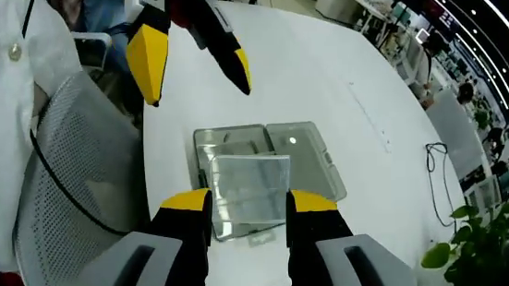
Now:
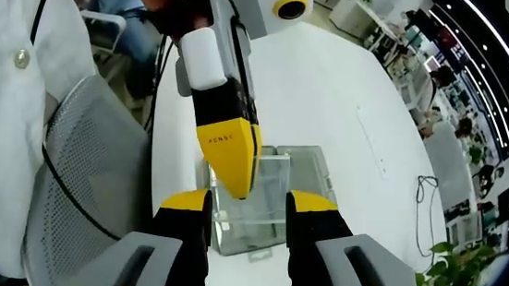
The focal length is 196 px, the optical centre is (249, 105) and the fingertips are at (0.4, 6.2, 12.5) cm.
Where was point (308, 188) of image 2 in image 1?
[306, 171]
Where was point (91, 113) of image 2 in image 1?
[79, 105]
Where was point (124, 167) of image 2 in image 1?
[115, 159]
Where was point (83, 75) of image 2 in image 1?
[70, 72]
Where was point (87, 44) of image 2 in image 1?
[73, 47]
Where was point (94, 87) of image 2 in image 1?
[80, 81]
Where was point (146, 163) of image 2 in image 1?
[138, 156]
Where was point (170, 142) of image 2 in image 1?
[160, 134]
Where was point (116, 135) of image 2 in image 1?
[105, 127]
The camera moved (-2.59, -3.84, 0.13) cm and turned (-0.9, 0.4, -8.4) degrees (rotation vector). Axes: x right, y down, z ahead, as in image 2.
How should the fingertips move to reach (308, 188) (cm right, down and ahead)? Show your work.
Match in image 1: (306, 171)
Lens distortion: too large to triangulate
Depth ≈ 31.8 cm
Right of the camera ≈ 10.6 cm
Down from the camera ≈ 15.0 cm
From the fingertips = (right, down, depth) − fingertips = (10.6, 15.0, 31.8) − (0.4, 6.2, 12.5) = (10.2, 8.8, 19.3) cm
Between the fingers? no
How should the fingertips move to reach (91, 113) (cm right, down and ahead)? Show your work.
Match in image 1: (79, 105)
Lens distortion: too large to triangulate
Depth ≈ 15.8 cm
Right of the camera ≈ -16.6 cm
Down from the camera ≈ 0.8 cm
From the fingertips = (right, down, depth) − fingertips = (-16.6, 0.8, 15.8) − (0.4, 6.2, 12.5) = (-17.0, -5.4, 3.3) cm
Between the fingers? no
